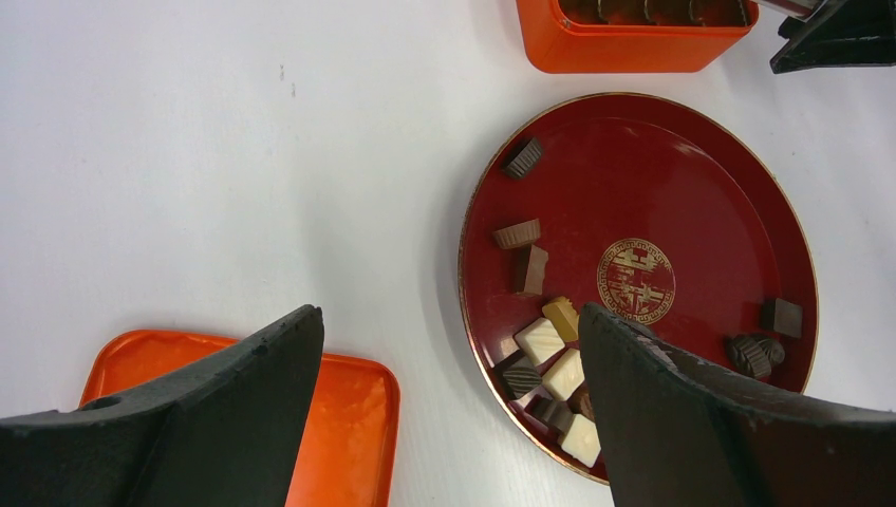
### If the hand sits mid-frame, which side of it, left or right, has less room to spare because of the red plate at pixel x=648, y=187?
right

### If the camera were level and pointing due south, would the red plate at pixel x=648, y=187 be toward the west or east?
west

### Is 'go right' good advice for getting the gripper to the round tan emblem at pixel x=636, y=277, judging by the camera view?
yes

